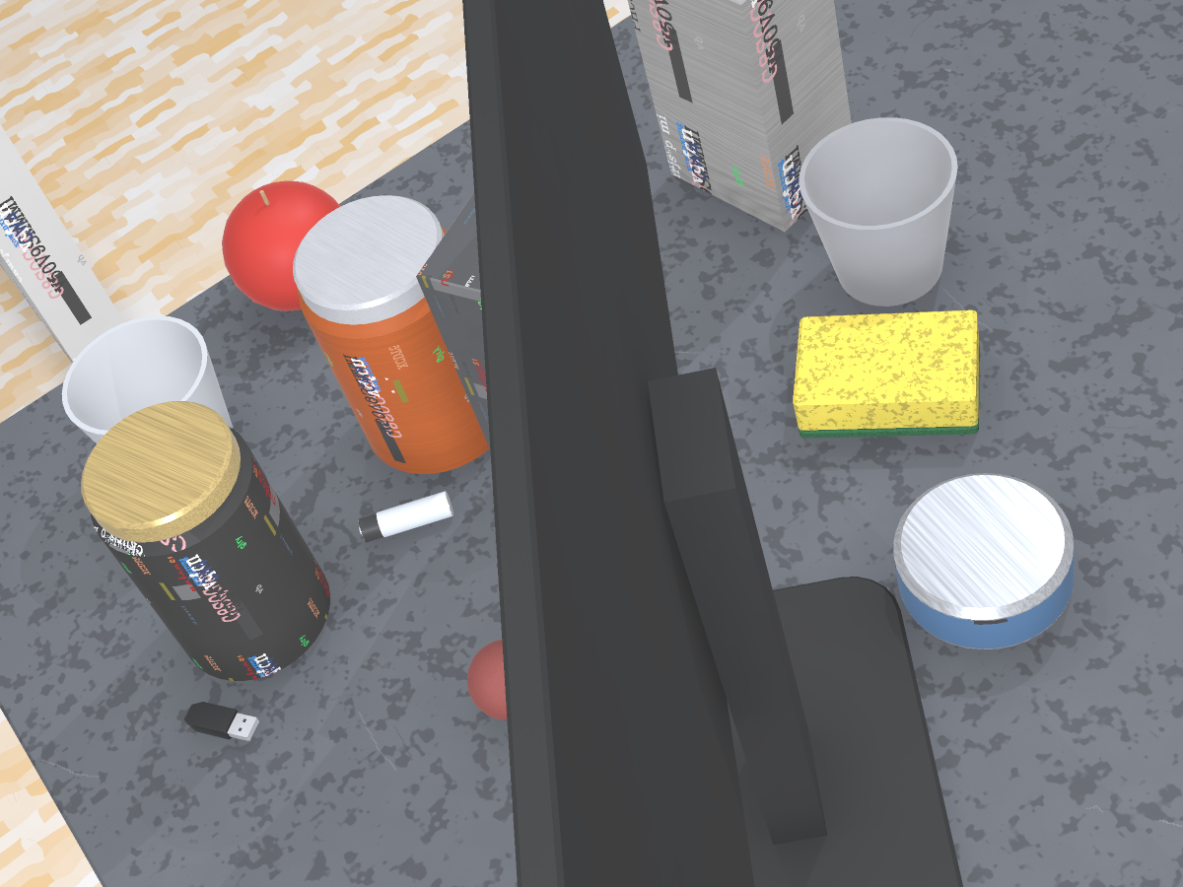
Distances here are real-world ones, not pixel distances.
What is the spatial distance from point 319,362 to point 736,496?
20.43 inches

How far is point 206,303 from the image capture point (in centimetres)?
115.3

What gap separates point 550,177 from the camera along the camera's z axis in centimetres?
49.9

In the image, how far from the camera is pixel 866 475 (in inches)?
37.95

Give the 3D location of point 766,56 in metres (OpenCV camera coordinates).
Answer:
(0.094, -0.207, 0.988)

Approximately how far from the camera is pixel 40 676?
1.001m

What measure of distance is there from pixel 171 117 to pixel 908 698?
1.941 metres

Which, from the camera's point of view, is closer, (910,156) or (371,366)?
(371,366)

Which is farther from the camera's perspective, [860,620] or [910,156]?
[910,156]

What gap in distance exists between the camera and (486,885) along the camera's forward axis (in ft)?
2.847

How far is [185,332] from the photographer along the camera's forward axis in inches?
40.54

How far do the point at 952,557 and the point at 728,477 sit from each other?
0.929 feet

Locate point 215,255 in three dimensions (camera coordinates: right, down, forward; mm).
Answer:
(-485, -242, 2376)

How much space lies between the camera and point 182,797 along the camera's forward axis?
93.4 cm

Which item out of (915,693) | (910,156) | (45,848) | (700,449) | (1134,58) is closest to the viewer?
(700,449)

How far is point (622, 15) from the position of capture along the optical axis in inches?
98.16

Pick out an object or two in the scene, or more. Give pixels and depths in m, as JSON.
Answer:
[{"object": "jar", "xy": [206, 539], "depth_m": 0.873}, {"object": "battery", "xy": [405, 516], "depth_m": 0.997}]

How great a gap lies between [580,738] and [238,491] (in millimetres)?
555
